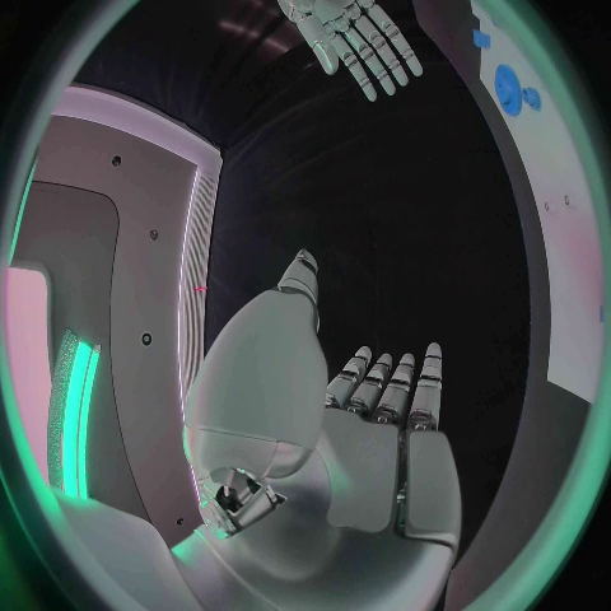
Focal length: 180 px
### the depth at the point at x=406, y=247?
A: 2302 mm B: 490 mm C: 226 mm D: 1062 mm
B

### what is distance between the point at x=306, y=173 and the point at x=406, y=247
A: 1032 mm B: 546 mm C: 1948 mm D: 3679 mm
B

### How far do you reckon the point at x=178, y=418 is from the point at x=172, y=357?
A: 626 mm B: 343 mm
B

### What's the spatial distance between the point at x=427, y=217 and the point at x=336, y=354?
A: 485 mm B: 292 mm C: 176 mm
A

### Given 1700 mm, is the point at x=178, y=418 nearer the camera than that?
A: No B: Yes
B

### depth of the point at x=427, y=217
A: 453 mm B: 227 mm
A

